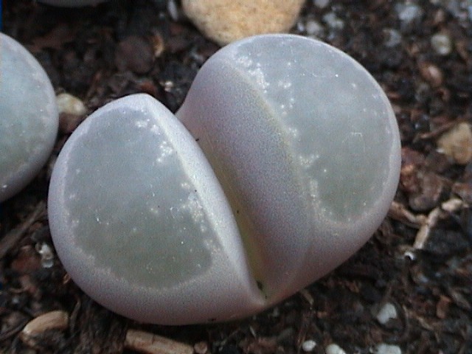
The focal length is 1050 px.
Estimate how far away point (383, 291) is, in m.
0.089
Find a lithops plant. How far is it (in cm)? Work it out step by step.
Position in the image: (226, 185)
Opposite edges: (63, 259), (391, 108)
Size in the image = sqrt((391 - 63)**2 + (259 - 108)**2) = 361 px
Actual size ~ 2.6 cm
Depth = focal length * actual size / size in the image = 1050 * 2.6 / 361 = 7.6 cm
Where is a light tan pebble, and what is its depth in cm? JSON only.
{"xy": [43, 325], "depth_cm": 8.6}
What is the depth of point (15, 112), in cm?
8.6
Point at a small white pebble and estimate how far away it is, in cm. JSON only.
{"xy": [70, 105], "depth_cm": 9.7}
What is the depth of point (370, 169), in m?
0.077
